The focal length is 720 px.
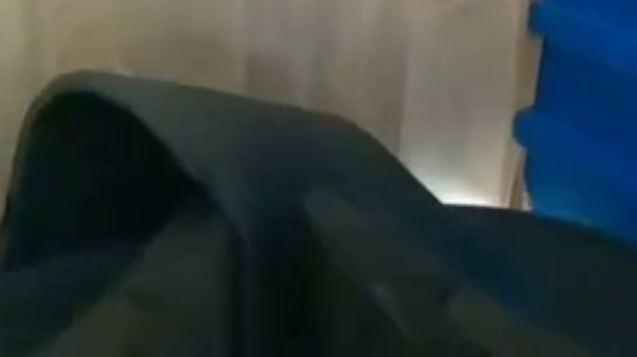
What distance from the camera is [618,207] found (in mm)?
189

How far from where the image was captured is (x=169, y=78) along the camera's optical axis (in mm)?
163

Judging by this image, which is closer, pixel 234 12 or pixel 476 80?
pixel 234 12

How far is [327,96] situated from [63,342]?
12.8cm

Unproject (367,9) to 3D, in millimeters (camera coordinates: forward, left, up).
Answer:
(176, -11, 41)

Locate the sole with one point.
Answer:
(582, 282)

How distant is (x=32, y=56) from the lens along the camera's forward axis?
148 millimetres

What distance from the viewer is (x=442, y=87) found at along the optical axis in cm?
19.5

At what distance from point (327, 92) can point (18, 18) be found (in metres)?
0.076

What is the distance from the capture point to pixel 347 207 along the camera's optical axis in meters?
0.100

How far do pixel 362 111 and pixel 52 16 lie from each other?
0.081 meters

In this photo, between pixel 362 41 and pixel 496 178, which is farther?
pixel 496 178

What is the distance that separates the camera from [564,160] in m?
0.201

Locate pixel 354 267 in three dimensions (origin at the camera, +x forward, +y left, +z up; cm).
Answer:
(8.2, -0.4, -0.9)

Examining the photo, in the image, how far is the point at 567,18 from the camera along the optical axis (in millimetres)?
187

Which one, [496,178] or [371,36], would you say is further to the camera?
[496,178]

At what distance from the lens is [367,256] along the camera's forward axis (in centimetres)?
8.5

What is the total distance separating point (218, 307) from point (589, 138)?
14.5cm
